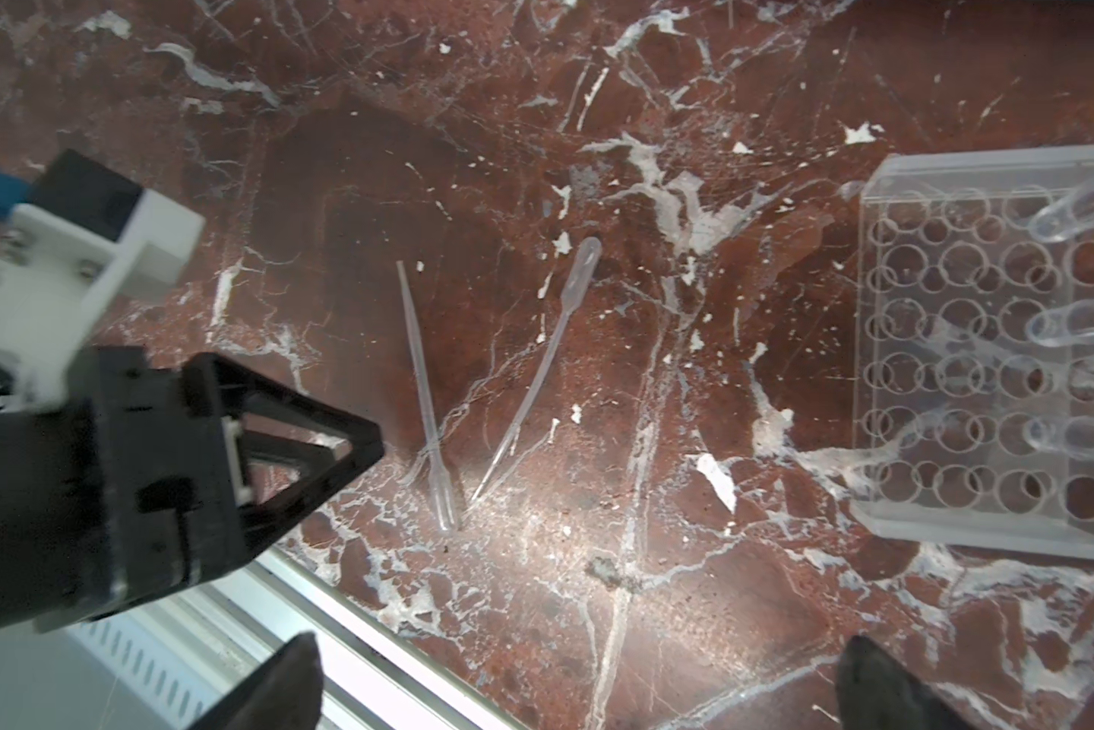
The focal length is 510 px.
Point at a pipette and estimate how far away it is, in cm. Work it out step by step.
Location: (588, 252)
Opposite edges: (501, 458), (595, 238)
Span in pixels = √((595 − 501)² + (458 − 238)²) = 239 px
True span ≈ 11.7 cm
Distance from the camera = focal length × true span / span in pixels = 510 × 11.7 / 239 = 25.0 cm
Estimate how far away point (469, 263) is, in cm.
27.9
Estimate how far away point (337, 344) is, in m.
0.30
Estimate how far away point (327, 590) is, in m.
0.30
